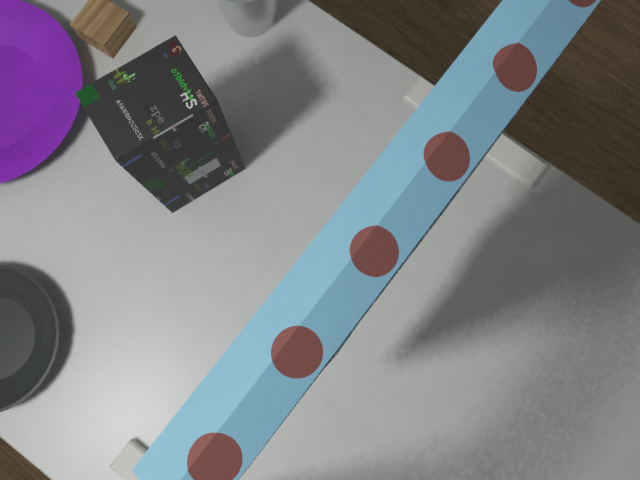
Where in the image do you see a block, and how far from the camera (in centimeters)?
(104,26), 59.6 centimeters

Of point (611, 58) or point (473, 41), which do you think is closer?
point (473, 41)

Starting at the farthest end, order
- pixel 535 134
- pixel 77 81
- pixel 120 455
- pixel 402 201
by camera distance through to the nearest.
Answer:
pixel 535 134 > pixel 77 81 > pixel 120 455 > pixel 402 201

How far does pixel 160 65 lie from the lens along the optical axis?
0.44 m

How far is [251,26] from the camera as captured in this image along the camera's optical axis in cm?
59.7

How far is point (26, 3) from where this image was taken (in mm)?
607

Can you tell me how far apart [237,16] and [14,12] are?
0.24 m

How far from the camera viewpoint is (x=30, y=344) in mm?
561

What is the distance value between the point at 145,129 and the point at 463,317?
1.127 feet

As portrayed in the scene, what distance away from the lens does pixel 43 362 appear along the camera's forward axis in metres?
0.55

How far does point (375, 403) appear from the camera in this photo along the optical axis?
1.822ft

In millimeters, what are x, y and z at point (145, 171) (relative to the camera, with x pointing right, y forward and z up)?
(-141, 468, 55)

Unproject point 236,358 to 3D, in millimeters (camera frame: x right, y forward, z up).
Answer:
(-21, 149, -30)

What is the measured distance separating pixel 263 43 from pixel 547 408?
18.50 inches

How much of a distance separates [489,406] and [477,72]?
45.9 centimetres

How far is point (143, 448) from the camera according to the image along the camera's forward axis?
543mm

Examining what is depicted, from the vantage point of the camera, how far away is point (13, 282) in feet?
1.84

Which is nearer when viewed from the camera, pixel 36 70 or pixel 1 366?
pixel 1 366
